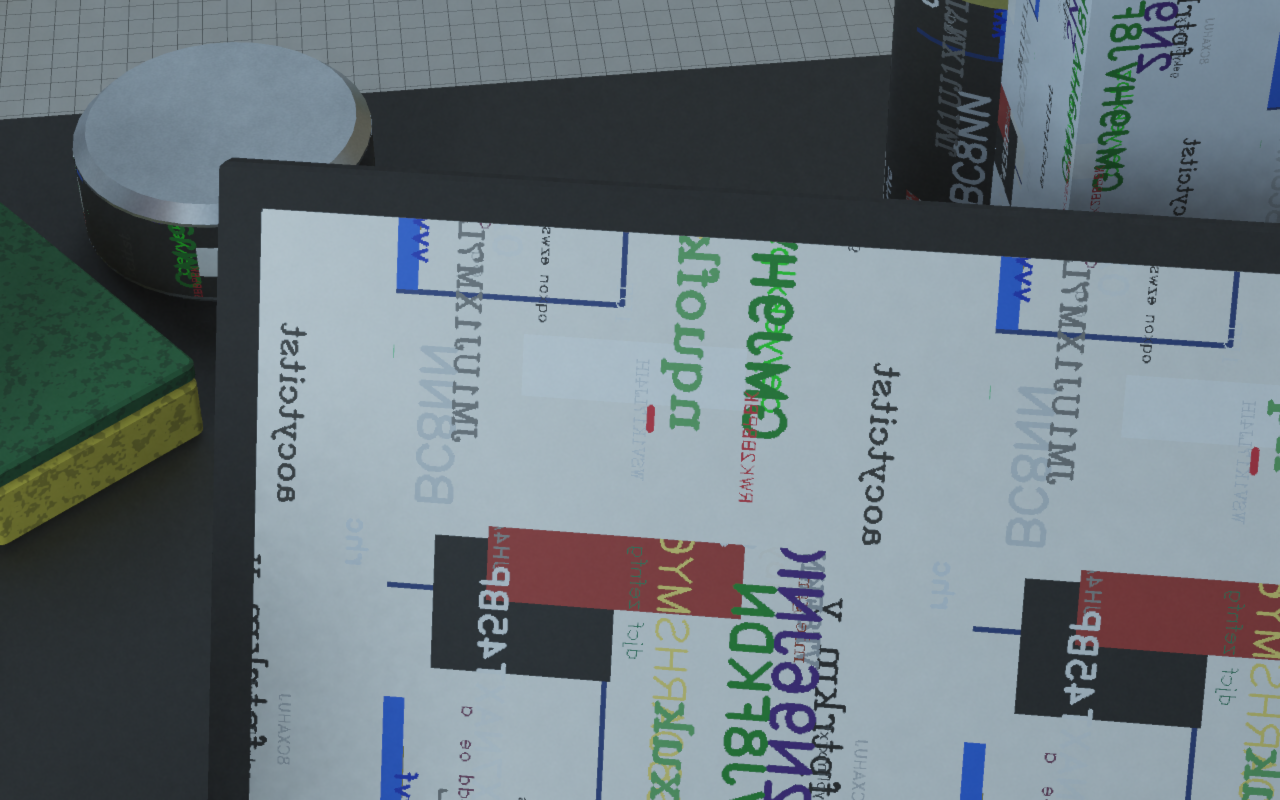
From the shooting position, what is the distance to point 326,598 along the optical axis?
60.3 centimetres

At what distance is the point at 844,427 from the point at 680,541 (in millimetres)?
41

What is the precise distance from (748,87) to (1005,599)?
0.342 m

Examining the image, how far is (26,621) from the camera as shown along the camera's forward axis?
2.408 feet

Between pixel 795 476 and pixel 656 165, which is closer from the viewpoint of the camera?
pixel 795 476

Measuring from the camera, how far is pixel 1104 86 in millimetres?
621

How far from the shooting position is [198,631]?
2.398ft

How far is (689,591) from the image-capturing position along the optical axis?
0.595 metres

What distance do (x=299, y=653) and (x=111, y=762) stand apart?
0.373 feet

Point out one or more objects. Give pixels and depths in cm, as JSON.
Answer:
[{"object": "can", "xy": [183, 141], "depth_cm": 82.4}]

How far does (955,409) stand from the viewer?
581mm

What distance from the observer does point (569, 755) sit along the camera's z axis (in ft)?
1.984

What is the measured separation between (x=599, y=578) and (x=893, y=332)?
0.079 m

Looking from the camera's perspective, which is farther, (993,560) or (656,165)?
(656,165)

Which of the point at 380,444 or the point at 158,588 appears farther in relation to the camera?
the point at 158,588

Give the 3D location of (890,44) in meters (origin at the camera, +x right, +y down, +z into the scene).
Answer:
(0.180, -0.256, 2.100)

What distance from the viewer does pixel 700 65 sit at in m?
2.083

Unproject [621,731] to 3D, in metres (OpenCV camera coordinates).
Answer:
(-0.004, 0.068, 0.603)
